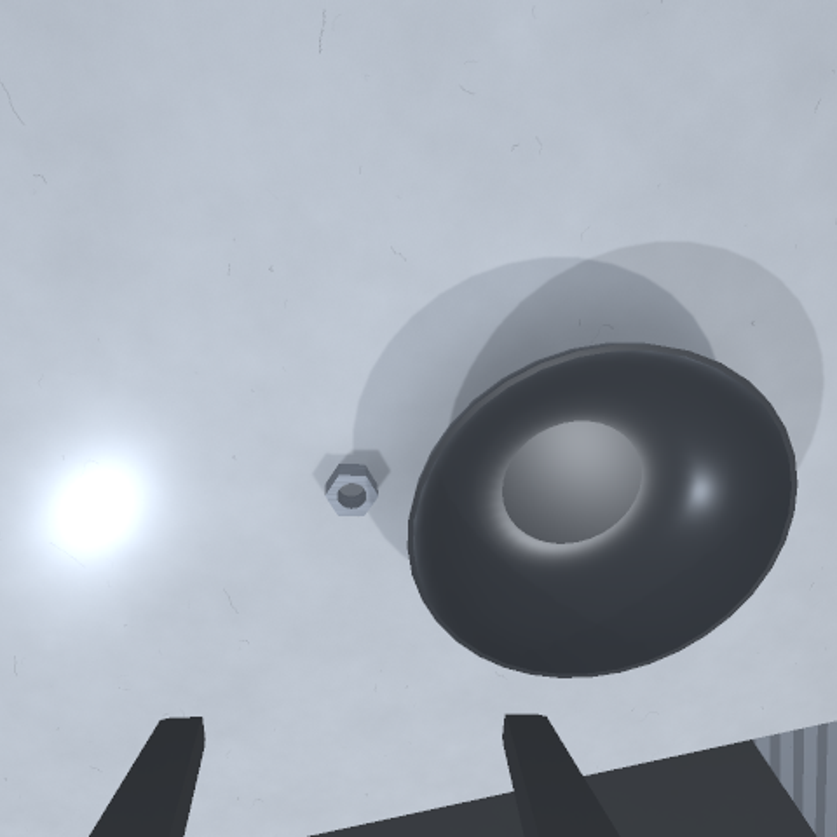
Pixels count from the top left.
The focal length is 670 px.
For the next grasp on the bowl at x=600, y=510, shift left or shift right? Reply in plain English. Answer: The side of the gripper that the bowl is on is the right.
how much further does the gripper need to advance to be level with the bowl
Reply in plain English. Answer: Depth-wise, along the approach, the bowl lies in front of the fingers by 24.6 cm.
What's the straight-line gap from fingertip to the nut? Reply in plain English. Answer: The straight-line distance between the gripper tips and the nut is 25.9 cm.
Sideways move to line up with the surface at x=539, y=583, please. Reply in plain English. Answer: In the left-right direction, the surface at x=539, y=583 is displaced from the claw by 11.0 cm right.
